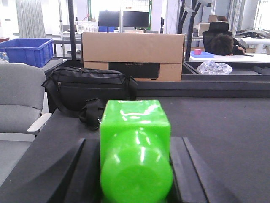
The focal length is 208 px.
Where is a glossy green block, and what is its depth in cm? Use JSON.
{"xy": [135, 165], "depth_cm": 7.6}
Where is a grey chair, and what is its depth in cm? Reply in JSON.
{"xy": [19, 97], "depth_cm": 118.9}
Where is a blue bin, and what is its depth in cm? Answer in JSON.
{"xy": [26, 50], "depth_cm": 142.5}
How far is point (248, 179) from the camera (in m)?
0.489
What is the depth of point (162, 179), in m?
0.076
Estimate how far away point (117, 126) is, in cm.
8.8
